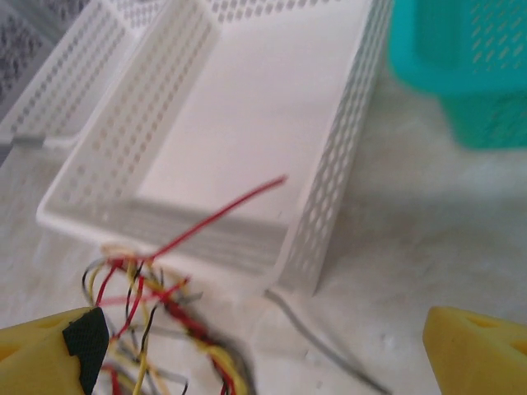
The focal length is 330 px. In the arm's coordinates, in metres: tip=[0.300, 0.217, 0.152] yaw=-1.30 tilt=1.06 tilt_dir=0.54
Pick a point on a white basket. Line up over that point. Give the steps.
White basket: pixel (239, 94)
Where the gripper would land: (362, 362)
Offset right in the image ≈ -0.091 m
Offset up in the image ≈ 0.278 m
Image right, in the arm's axes = (cos(yaw), sin(yaw)) = (cos(-1.30), sin(-1.30)) = (0.267, -0.964)
Image up, in the arm's axes = (-sin(yaw), cos(yaw)) = (0.964, 0.267)
Move = offset right * image right + offset up * image up = -0.091 * (0.267, -0.964) + 0.278 * (0.964, 0.267) = (0.244, 0.162) m
Target = tip + move = (0.300, 0.217) + (0.244, 0.162) = (0.544, 0.379) m
Length of the move = sqrt(0.244^2 + 0.162^2) = 0.293 m
Lined up before the move (within 0.02 m)? 0.293 >= 0.02, so no
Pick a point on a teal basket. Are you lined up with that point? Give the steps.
Teal basket: pixel (458, 49)
Where the gripper would land: (362, 362)
Offset right in the image ≈ 0.119 m
Offset up in the image ≈ 0.226 m
Image right, in the arm's axes = (cos(yaw), sin(yaw)) = (cos(-1.30), sin(-1.30)) = (0.267, -0.964)
Image up, in the arm's axes = (-sin(yaw), cos(yaw)) = (0.964, 0.267)
Move = offset right * image right + offset up * image up = 0.119 * (0.267, -0.964) + 0.226 * (0.964, 0.267) = (0.250, -0.054) m
Target = tip + move = (0.300, 0.217) + (0.250, -0.054) = (0.550, 0.163) m
Length of the move = sqrt(0.250^2 + (-0.054)^2) = 0.256 m
Lined up (within 0.02 m)? 0.256 >= 0.02, so no
